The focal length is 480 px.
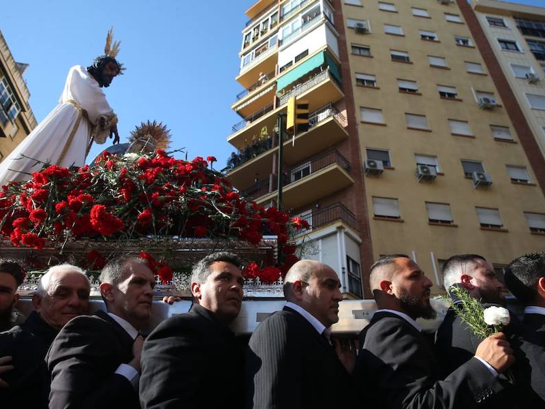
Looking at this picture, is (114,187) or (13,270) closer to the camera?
(13,270)

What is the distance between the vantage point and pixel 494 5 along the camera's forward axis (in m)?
29.9

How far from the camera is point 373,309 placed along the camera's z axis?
3494 mm

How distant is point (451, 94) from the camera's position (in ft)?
79.6

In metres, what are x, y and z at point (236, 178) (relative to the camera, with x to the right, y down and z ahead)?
(-1.82, -1.31, 24.00)

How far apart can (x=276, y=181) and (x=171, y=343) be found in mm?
19397

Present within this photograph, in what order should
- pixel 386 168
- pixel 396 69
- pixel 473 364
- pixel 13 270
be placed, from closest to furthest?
pixel 473 364 → pixel 13 270 → pixel 386 168 → pixel 396 69

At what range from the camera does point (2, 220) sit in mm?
4434

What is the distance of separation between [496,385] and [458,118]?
73.7 ft

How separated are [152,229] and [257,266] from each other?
3.63 ft

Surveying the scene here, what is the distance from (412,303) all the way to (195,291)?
1429 mm

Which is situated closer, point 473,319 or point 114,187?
point 473,319

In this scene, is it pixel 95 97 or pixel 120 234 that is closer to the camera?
pixel 120 234

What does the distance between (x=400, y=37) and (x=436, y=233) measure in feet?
44.3

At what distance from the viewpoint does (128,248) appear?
4.31 metres

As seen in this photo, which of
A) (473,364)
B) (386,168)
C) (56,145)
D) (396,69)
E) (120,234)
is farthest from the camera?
(396,69)

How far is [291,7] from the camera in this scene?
95.9 feet

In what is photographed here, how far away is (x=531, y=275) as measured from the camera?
348 centimetres

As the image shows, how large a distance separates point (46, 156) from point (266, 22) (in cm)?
2656

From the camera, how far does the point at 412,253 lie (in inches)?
687

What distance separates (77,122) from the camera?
7247mm

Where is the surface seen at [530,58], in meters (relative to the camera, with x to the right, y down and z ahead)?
(14.52, -8.19, 26.72)

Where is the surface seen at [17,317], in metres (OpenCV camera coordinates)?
(-1.88, 0.83, 3.56)
